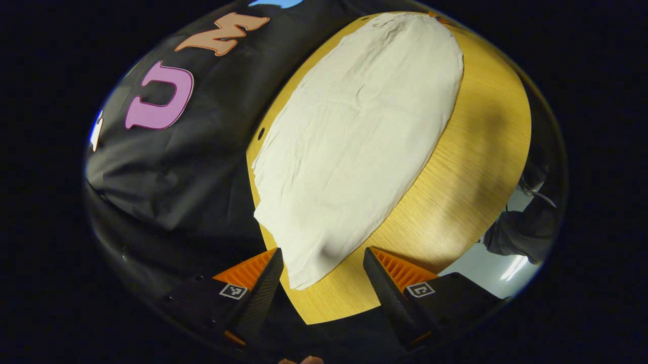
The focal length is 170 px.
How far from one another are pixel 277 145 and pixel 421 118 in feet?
1.001

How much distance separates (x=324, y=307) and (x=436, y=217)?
0.170 meters

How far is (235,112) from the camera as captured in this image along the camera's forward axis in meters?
0.482

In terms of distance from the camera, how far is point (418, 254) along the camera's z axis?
9.8cm

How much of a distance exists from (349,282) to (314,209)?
0.340 feet

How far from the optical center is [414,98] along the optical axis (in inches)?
4.57

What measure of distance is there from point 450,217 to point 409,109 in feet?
0.366

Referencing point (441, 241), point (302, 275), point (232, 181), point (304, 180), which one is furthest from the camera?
point (232, 181)

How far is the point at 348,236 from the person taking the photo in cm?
14.8

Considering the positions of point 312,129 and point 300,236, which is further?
point 312,129

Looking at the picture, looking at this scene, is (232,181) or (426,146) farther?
(232,181)

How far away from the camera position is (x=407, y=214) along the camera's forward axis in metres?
0.115

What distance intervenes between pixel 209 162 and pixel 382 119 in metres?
0.638

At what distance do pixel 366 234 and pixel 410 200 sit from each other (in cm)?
5.2

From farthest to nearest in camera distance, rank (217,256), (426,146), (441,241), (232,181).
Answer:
(232,181)
(217,256)
(426,146)
(441,241)

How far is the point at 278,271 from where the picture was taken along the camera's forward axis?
0.391 ft

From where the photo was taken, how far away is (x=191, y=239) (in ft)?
1.582

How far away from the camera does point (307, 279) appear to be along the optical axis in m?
0.169

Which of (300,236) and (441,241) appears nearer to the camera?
(441,241)

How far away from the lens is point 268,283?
0.295 feet

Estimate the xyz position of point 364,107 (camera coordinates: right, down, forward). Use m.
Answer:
(0.047, -0.101, 0.162)

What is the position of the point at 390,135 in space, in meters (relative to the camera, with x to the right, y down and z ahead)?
(0.061, -0.052, 0.134)

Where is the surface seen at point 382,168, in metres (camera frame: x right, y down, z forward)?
(0.052, -0.017, 0.137)
